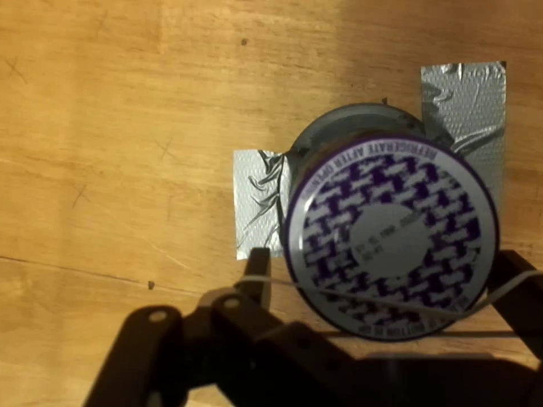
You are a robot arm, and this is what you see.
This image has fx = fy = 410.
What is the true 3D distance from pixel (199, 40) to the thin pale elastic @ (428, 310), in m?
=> 0.205
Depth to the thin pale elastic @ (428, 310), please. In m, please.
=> 0.121
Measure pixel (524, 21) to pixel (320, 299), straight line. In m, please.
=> 0.204
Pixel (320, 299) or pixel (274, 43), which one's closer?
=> pixel (320, 299)
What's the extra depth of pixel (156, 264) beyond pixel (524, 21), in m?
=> 0.056
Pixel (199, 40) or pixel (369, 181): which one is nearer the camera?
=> pixel (369, 181)
